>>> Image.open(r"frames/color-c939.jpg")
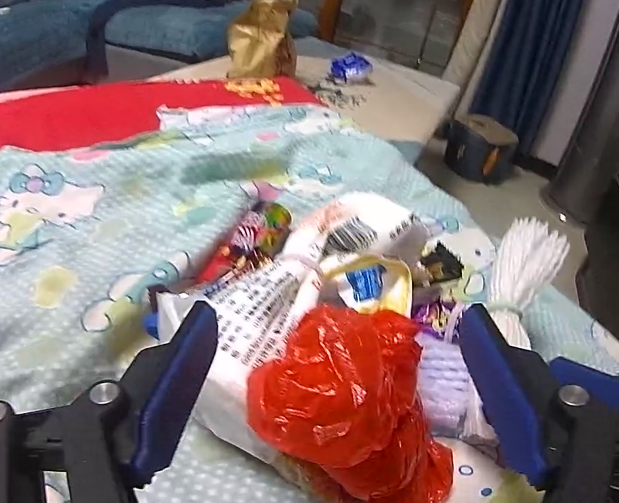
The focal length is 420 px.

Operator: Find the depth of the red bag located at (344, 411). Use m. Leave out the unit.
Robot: 0.112
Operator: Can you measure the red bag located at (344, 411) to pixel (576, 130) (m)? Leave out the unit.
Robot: 2.052
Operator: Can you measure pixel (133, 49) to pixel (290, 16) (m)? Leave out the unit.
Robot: 1.031
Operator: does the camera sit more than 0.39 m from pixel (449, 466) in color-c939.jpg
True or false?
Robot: false
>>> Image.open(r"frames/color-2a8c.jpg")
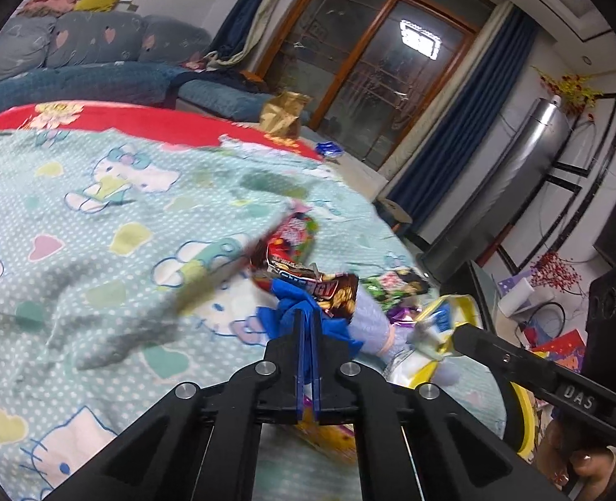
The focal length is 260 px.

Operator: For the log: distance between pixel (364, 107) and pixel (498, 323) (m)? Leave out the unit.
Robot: 2.131
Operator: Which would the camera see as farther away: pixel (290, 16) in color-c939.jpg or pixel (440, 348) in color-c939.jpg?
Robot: pixel (290, 16) in color-c939.jpg
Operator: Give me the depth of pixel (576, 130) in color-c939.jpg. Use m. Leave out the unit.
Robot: 1.621
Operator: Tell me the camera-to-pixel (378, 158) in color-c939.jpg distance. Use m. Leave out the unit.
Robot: 0.443
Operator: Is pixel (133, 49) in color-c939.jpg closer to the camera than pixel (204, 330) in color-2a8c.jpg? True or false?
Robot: false
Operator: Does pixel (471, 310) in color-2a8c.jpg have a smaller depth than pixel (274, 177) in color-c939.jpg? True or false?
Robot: true
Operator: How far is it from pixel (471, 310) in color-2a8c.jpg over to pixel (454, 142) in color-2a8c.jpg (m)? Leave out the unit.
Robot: 2.031
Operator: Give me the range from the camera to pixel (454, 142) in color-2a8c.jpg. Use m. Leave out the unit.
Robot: 1.635
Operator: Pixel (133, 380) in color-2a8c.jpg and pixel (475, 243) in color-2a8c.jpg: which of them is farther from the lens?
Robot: pixel (475, 243) in color-2a8c.jpg
